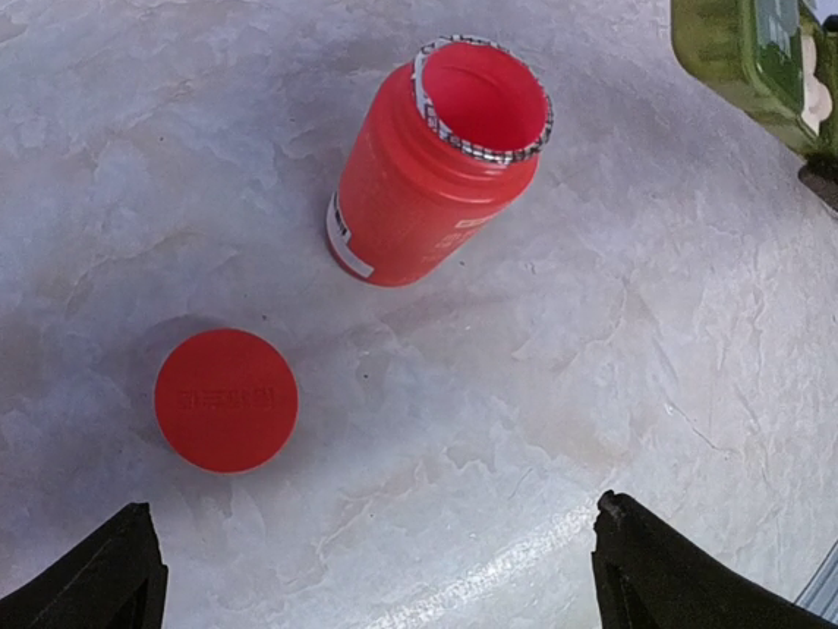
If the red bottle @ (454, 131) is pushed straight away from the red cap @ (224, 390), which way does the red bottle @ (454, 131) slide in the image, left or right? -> right
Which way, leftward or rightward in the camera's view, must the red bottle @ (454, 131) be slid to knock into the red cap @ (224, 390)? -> leftward
